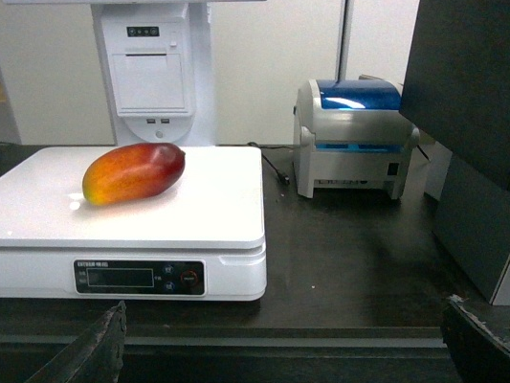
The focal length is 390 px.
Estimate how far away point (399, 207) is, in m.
0.621
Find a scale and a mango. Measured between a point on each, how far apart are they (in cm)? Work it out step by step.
Scale: pixel (147, 254), depth ≈ 38.0 cm
Mango: pixel (139, 170), depth ≈ 41.9 cm
Difference in the image plane ≈ 9.0 cm
Depth difference = 41.9 - 38.0 = 3.9 cm
Total distance = sqrt(difference in the image plane^2 + depth difference^2) = sqrt(9.0^2 + 3.9^2) = 9.8 cm
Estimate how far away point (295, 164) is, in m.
0.703
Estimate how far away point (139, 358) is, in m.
0.409
